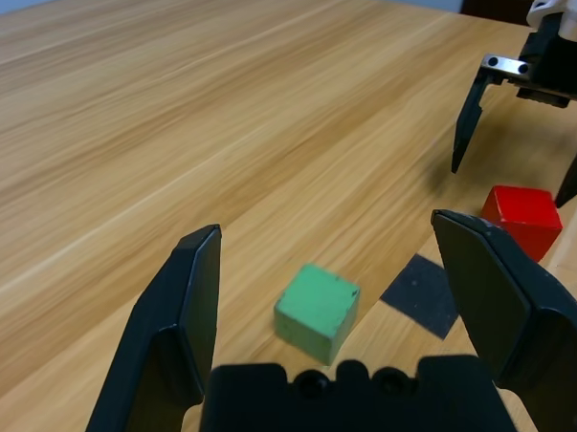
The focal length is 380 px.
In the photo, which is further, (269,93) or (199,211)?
(269,93)

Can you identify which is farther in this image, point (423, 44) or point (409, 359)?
point (423, 44)

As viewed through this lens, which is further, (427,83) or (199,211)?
(427,83)

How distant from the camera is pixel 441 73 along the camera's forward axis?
1.636 ft

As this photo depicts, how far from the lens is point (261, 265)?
0.292 m

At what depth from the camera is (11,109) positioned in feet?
1.450

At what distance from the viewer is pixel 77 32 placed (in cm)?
59.9

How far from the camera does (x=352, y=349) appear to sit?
0.793 feet

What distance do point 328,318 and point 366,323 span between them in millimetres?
49

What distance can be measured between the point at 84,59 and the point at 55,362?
1.492 feet

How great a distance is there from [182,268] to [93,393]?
184 mm

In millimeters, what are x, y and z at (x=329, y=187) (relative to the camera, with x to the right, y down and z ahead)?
(38, -26, 354)

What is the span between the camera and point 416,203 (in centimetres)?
33.7

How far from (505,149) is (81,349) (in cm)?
41.0

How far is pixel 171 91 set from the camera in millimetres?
470

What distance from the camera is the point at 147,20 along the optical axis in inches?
24.87

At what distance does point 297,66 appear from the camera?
514 mm

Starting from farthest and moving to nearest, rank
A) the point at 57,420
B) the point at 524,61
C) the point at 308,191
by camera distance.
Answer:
1. the point at 308,191
2. the point at 524,61
3. the point at 57,420

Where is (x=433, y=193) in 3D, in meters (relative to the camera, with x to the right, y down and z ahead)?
(0.131, -0.021, 0.345)

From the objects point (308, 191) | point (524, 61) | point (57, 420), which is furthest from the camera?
point (308, 191)

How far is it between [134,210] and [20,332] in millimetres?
124

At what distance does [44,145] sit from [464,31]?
60.3 centimetres

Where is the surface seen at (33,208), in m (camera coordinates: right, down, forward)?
(-0.226, -0.006, 0.329)
